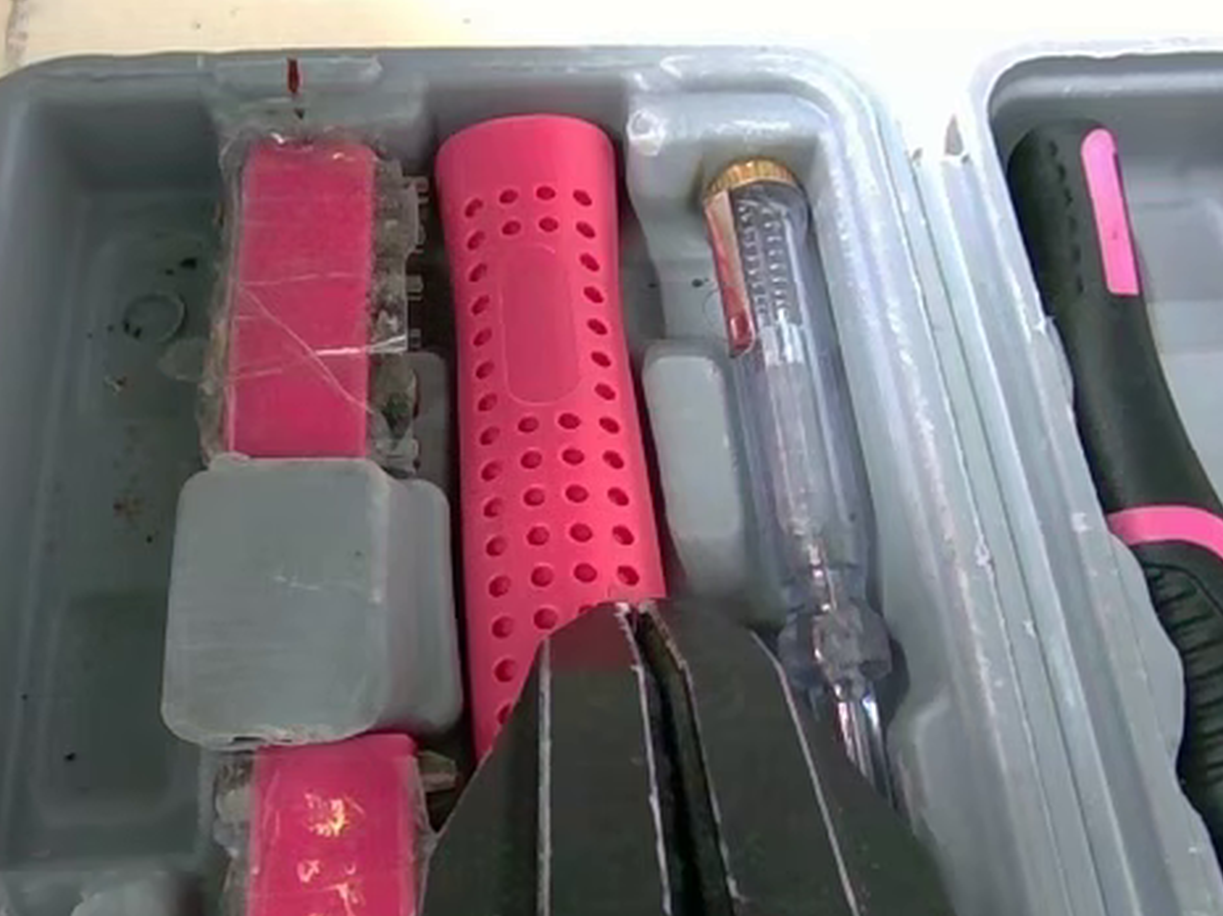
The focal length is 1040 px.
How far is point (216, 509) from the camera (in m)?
0.106
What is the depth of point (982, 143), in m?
0.127
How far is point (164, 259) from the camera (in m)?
0.131
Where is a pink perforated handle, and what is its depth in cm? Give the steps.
Location: (540, 419)
Endpoints: (461, 438), (639, 427)
Span in the image = √((639 − 461)² + (438 − 427)²) = 178 px
True span ≈ 2.0 cm
Distance = focal length × true span / span in the image = 1040 × 2.0 / 178 = 11.7 cm
